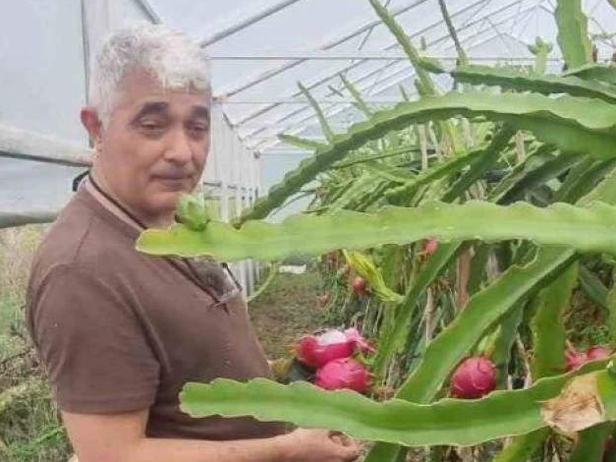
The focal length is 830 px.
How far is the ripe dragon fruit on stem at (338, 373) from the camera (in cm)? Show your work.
Edges: (315, 371), (371, 378)
Actual size ~ 6.2 cm
Size in pixels = sqrt((371 - 315)**2 + (378 - 371)**2) = 56 px
Distance = focal length * actual size / size in pixels = 830 * 6.2 / 56 = 91.9 cm
